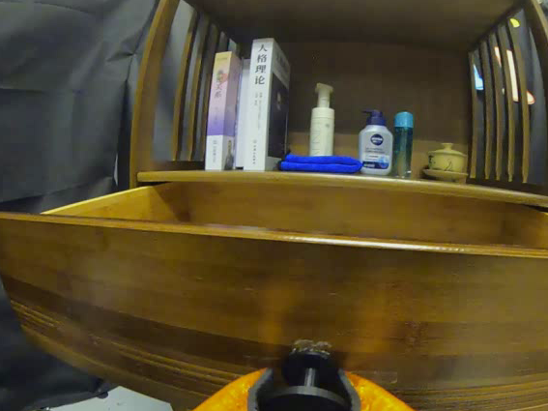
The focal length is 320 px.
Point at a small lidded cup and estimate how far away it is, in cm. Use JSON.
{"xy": [447, 161], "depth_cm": 52.9}
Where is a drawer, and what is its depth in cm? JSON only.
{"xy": [343, 304], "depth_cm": 14.1}
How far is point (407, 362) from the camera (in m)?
0.147
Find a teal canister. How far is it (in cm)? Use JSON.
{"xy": [403, 141], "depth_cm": 53.4}
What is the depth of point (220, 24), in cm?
45.9
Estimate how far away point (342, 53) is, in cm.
57.8
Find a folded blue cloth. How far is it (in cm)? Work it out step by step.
Pixel: (320, 161)
Edges: (280, 162), (362, 166)
Apparent span = √((362 - 280)² + (166 - 162)²) = 82 px
Actual span ≈ 13.3 cm
Distance = focal length · actual span / apparent span = 320 · 13.3 / 82 = 51.9 cm
